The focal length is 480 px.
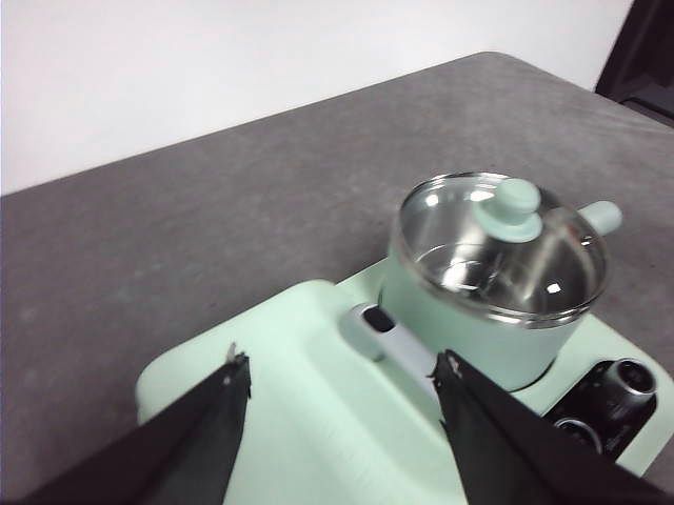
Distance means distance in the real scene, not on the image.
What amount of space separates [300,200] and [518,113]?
446 mm

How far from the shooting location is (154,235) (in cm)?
53.7

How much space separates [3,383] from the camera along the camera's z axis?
1.299ft

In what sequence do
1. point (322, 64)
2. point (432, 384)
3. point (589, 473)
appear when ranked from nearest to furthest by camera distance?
point (589, 473), point (432, 384), point (322, 64)

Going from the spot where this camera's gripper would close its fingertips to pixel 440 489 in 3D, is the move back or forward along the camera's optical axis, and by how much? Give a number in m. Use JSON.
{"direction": "forward", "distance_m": 0.156}

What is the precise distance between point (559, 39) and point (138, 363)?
120.3cm

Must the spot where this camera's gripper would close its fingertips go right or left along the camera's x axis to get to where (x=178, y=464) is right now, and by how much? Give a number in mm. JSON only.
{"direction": "left", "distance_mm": 29}

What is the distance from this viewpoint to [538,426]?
8.4 cm

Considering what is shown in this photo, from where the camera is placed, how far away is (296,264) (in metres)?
0.52

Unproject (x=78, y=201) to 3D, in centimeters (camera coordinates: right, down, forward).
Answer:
(-31.3, -6.1, 56.6)

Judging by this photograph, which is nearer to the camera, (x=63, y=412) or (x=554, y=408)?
(x=554, y=408)

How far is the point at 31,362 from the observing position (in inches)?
16.21

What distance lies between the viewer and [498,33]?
100.3 centimetres

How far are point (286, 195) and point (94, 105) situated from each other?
24.9 cm

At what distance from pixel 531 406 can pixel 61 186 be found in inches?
22.28

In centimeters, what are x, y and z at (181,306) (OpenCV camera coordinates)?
(-15.9, 5.2, 46.8)

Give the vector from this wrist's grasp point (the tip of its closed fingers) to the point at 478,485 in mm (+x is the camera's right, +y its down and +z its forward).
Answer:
(26, 17, -27)

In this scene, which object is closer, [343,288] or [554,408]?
[554,408]

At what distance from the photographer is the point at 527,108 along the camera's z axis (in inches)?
32.80

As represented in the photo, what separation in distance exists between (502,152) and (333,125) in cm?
26.2

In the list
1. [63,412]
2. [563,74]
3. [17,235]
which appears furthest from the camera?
[563,74]

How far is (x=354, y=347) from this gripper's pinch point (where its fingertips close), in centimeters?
22.1

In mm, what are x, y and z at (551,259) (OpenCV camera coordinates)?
(173, 5, 402)

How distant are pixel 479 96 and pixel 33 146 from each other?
68.8cm

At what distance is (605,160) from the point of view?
2.397ft

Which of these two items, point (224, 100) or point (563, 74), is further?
point (563, 74)

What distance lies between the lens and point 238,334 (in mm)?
346
